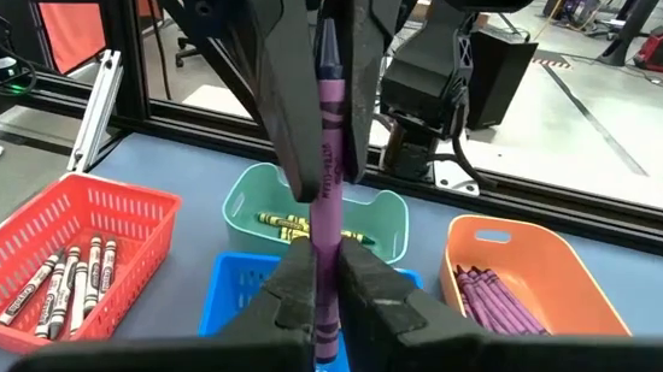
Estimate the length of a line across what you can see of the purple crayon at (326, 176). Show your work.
True size ≈ 9.1 cm
Edge pixels: (322, 363), (330, 19)
Apparent size = sqrt((330 - 322)^2 + (363 - 19)^2) = 344 px
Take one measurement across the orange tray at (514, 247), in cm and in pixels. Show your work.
True size ≈ 7.4 cm
Edge pixels: (533, 312), (550, 230)
Apparent size = sqrt((550 - 533)^2 + (312 - 230)^2) = 84 px
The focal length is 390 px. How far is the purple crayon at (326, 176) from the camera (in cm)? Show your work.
Distance from the camera = focal length * true size / apparent size = 390 * 9.1 / 344 = 10.3 cm
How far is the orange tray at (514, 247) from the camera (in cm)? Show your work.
Distance from the camera = focal length * true size / apparent size = 390 * 7.4 / 84 = 34.4 cm
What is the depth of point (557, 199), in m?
0.47
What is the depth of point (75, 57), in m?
2.61
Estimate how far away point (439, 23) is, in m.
0.38
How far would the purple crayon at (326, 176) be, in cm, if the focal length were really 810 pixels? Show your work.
Distance from the camera = focal length * true size / apparent size = 810 * 9.1 / 344 = 21.4 cm
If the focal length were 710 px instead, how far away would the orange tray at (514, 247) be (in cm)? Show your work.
Distance from the camera = focal length * true size / apparent size = 710 * 7.4 / 84 = 62.5 cm
